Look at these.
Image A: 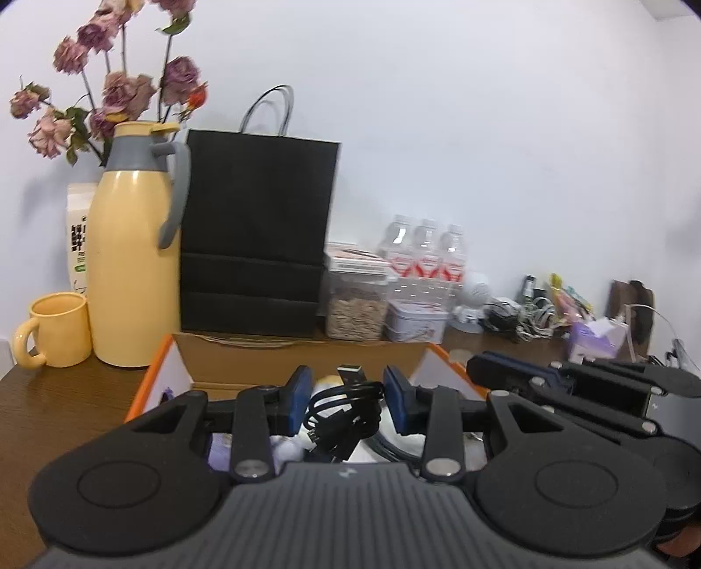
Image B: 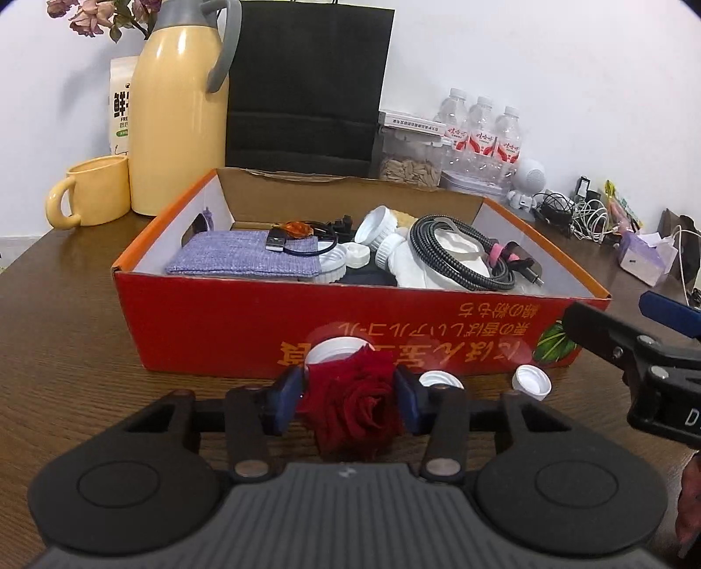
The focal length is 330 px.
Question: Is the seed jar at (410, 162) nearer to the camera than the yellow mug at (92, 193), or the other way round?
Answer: the yellow mug

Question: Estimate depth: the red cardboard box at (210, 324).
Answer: approx. 15.6cm

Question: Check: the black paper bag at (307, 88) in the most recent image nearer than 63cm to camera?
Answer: yes

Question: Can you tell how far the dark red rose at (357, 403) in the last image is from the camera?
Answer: approx. 13.6cm

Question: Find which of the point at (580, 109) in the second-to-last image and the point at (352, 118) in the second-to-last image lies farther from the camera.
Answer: the point at (580, 109) in the second-to-last image

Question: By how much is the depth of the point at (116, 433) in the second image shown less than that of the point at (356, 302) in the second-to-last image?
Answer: 49.7cm

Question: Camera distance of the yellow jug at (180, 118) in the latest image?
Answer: approx. 31.3cm

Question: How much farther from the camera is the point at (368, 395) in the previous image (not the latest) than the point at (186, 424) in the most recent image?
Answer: 6.1cm

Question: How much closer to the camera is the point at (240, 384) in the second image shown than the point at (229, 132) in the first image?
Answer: 27.7cm

